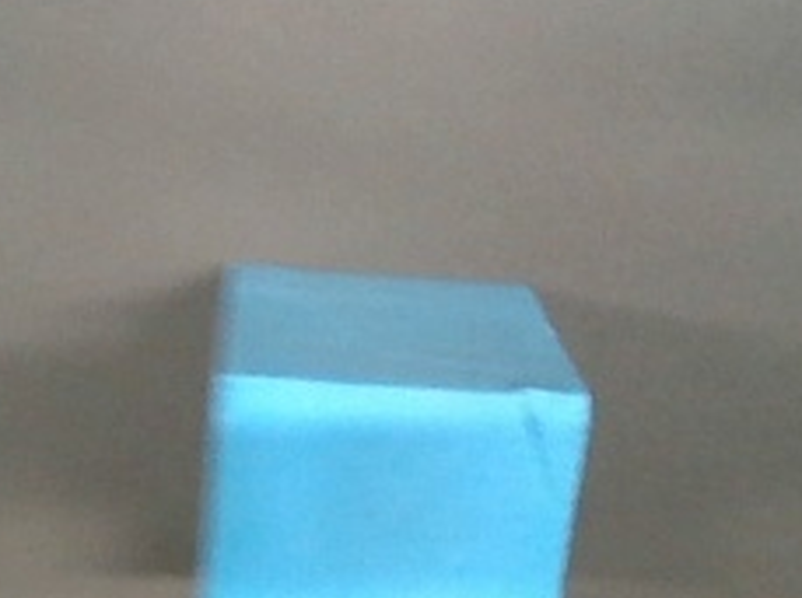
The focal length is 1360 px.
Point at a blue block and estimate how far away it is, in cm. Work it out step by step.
Location: (401, 421)
Opposite edges: (207, 476), (577, 504)
Apparent span = √((577 - 207)² + (504 - 476)²) = 371 px
Actual span ≈ 5.7 cm
Depth = focal length · actual span / apparent span = 1360 · 5.7 / 371 = 20.9 cm
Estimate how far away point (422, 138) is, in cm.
26.2
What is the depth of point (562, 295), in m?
0.271
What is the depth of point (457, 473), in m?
0.207
